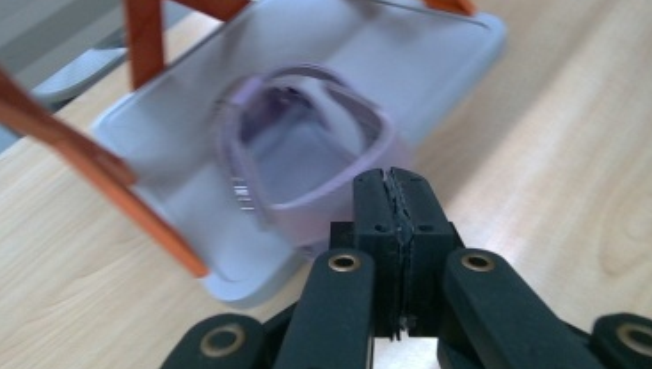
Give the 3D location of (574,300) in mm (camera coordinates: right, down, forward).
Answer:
(99, 46, 147)

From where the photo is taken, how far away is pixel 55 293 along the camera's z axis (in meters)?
0.251

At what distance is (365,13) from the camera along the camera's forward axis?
30.5 centimetres

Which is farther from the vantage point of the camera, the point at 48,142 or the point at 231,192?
the point at 231,192

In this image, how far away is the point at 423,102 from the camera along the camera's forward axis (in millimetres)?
223

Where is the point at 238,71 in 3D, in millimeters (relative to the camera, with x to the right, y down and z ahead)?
(-70, -92, 316)

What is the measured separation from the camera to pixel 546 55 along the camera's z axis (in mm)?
226

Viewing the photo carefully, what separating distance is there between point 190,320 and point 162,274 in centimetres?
4.0

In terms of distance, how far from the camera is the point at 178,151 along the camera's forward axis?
0.280m

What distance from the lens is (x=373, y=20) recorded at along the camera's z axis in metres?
0.295

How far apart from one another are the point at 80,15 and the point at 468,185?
1.500m

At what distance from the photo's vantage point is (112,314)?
0.738 feet

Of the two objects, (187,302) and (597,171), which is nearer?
(597,171)

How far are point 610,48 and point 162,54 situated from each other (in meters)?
0.343

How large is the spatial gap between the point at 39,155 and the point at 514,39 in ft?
1.348

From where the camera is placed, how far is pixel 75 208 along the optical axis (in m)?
0.298

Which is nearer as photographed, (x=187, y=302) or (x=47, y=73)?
(x=187, y=302)
